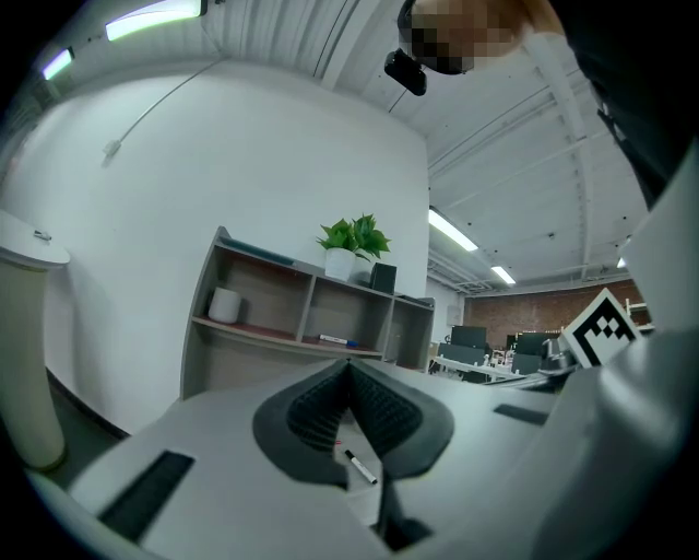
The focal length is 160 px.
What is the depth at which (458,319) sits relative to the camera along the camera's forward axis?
4.795m

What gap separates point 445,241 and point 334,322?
10.126 ft

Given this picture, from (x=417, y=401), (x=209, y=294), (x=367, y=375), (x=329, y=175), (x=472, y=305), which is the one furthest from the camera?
(x=472, y=305)

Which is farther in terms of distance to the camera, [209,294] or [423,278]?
[423,278]

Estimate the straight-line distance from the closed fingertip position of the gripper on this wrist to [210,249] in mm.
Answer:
482

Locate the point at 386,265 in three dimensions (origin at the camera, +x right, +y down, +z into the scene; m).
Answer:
(0.149, -0.053, 0.632)

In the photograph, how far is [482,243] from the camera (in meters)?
2.594

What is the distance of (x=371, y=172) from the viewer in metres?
0.831

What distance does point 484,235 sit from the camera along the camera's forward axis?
2.372 metres

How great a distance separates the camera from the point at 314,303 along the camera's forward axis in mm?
612

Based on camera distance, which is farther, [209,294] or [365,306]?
[365,306]

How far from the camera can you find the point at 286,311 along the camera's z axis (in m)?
0.569

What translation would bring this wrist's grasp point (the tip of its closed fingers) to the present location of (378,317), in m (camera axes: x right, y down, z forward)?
(0.114, 0.102, 0.532)

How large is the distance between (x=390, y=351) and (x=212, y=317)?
2.237 ft

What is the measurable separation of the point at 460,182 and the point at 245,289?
2.363 metres

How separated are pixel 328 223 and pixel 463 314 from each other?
19.934ft

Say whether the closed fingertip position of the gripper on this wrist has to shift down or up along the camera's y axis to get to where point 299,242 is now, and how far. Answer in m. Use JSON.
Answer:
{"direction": "up", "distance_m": 0.196}

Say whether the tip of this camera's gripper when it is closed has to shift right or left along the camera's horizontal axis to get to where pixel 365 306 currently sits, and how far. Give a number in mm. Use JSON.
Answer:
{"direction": "right", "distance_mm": 67}

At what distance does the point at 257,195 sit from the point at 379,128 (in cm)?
104.6

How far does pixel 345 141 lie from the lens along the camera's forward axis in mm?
794

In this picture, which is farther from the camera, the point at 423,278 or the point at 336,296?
the point at 423,278

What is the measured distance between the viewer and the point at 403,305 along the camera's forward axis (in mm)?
701

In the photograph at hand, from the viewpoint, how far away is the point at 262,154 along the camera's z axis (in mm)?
594

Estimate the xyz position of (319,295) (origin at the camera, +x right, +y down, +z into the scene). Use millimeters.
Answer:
(-109, 65, 624)

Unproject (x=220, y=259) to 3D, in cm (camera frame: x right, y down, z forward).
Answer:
(-39.9, -6.0, 43.8)

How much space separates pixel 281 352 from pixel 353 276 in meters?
0.413

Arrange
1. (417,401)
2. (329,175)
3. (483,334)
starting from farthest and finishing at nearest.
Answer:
(483,334) → (329,175) → (417,401)
